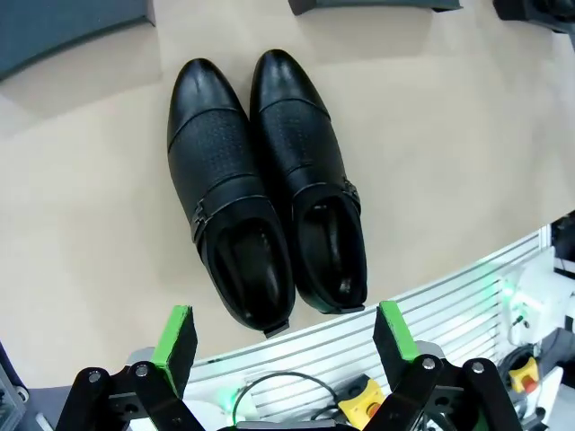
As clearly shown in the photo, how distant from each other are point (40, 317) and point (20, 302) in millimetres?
34

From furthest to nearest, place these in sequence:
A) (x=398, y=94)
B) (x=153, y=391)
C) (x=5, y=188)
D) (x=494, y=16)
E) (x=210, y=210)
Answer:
(x=494, y=16) > (x=398, y=94) > (x=5, y=188) > (x=210, y=210) > (x=153, y=391)

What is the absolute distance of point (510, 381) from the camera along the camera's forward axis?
65.2 centimetres

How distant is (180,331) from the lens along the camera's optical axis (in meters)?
0.12

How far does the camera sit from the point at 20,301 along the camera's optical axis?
0.29 m

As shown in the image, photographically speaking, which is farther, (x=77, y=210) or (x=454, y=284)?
(x=454, y=284)

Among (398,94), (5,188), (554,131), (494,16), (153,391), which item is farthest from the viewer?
(554,131)

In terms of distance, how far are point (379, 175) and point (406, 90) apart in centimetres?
12.2

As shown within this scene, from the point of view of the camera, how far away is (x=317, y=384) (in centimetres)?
54.4

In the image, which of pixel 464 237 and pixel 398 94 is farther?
pixel 464 237

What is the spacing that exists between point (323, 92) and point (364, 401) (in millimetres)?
497

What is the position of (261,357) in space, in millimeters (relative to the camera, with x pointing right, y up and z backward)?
(-42, -232, -516)

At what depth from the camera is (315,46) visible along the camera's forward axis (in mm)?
347

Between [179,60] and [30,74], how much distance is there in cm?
18.9

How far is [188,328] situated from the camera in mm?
134

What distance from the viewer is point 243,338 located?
0.36 m

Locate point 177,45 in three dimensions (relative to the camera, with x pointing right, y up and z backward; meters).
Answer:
(-0.121, 0.194, -0.311)

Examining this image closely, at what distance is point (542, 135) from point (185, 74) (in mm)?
592

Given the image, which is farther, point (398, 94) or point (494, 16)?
point (494, 16)

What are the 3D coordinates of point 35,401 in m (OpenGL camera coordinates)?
(-1.260, -0.909, -1.086)

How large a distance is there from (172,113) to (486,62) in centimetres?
47.0

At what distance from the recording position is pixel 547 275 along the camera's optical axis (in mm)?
578

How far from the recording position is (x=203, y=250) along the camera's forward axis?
0.27m
